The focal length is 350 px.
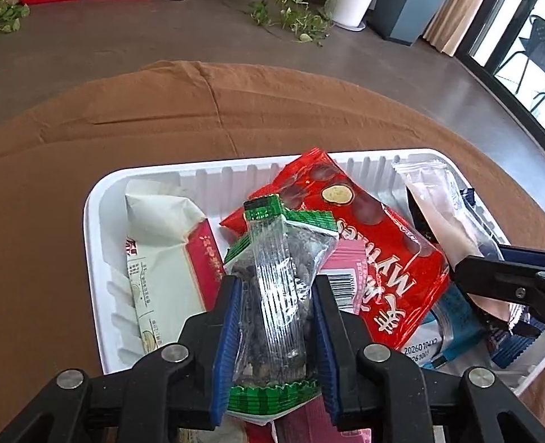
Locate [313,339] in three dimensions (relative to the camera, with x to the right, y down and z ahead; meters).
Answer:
(0.012, 0.036, 0.103)

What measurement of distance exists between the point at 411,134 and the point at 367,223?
21.2 centimetres

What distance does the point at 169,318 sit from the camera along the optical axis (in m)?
0.136

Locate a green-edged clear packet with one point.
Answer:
(280, 282)

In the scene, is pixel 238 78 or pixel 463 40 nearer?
pixel 238 78

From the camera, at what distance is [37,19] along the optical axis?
3.467 feet

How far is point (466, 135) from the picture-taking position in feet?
4.630

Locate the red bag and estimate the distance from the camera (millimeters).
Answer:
(373, 252), 145 millimeters

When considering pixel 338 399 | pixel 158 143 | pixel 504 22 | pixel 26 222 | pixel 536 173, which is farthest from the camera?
pixel 504 22

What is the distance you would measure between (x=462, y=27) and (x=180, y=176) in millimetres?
2498

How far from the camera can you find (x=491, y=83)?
1958mm

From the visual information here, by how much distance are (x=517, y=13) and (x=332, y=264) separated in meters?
2.659

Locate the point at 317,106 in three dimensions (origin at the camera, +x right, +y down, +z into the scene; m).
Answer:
(0.040, -0.101, 0.298)

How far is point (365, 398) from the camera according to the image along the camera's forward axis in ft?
0.214

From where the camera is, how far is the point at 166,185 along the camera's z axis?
0.171 m

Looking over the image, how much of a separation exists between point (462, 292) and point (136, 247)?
17.1 centimetres

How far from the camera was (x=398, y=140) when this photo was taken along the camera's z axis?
30.6cm

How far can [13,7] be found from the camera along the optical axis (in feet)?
3.245

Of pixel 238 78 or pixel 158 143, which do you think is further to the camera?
pixel 238 78
